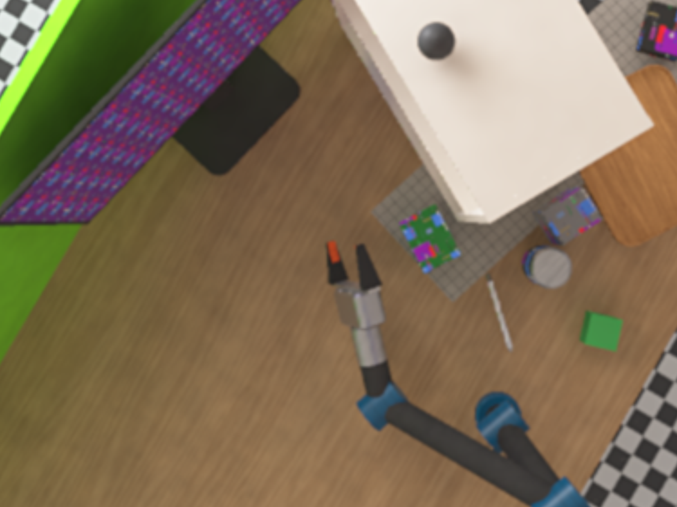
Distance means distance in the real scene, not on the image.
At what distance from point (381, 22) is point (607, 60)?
0.787ft

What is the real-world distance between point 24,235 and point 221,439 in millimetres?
493

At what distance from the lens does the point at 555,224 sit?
4.936 feet

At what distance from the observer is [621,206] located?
1611 mm

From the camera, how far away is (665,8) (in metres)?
1.57

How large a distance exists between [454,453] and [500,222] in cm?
41.0

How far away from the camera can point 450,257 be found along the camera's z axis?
1.46 m

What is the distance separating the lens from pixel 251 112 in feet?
5.40

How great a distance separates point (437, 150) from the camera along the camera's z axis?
1.31 m

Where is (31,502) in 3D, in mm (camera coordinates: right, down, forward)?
(-530, 429, 1709)

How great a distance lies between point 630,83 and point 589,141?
68.8cm

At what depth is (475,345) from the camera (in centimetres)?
164.2

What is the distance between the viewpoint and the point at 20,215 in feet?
4.06

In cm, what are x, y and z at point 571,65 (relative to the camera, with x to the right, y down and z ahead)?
(24.4, -19.6, 97.9)

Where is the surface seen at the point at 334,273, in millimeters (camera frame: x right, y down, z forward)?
(-6, 32, 1548)

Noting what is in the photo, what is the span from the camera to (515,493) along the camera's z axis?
4.582 feet
